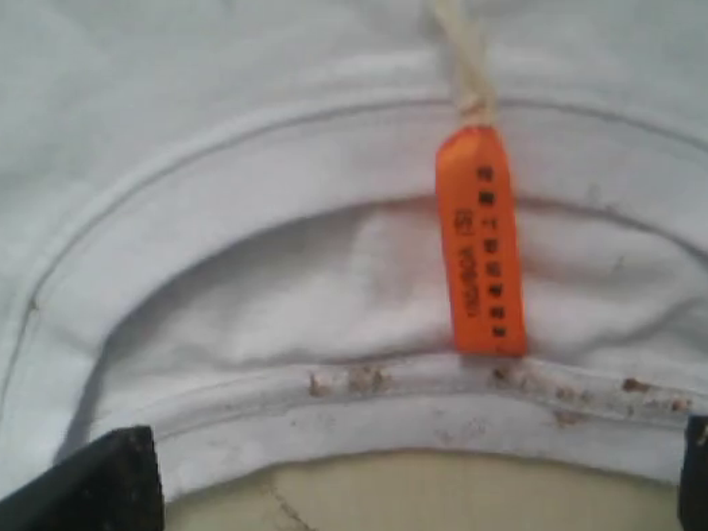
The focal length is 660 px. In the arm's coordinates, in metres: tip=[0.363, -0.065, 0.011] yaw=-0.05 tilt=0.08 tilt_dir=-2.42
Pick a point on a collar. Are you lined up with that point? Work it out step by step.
Collar: at (387, 391)
Where the gripper would land: (425, 396)
Offset right in the picture: about -0.008 m
Offset up in the picture: about 0.001 m
Picture right, in the arm's axes = (cos(yaw), sin(yaw)) = (cos(-0.05), sin(-0.05)) = (0.999, -0.050)
Picture up, in the arm's axes = (-sin(yaw), cos(yaw)) = (0.050, 0.999)
Move = offset right * picture right + offset up * picture up = -0.008 * (0.999, -0.050) + 0.001 * (0.050, 0.999) = (-0.008, 0.001) m
Target = tip + move = (0.363, -0.065) + (-0.008, 0.001) = (0.355, -0.064) m
Length of the move = sqrt((-0.008)^2 + 0.001^2) = 0.008 m
Lined up (within 0.02 m)? 0.008 < 0.02, so yes
